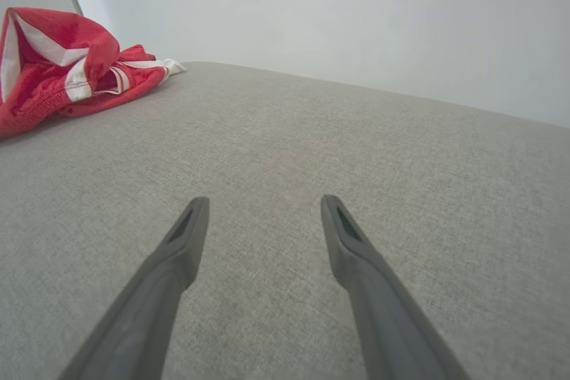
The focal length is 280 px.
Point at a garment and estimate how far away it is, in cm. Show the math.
Position in the image: (53, 67)
Edges: (47, 9), (78, 116)
Apparent span = sqrt((78 - 47)**2 + (116 - 9)**2) = 111 px
Physical span ~ 12.4 cm
Distance = focal length * physical span / apparent span = 280 * 12.4 / 111 = 31.3 cm
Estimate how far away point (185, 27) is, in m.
0.743
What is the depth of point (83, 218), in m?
0.208
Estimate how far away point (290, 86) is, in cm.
35.9
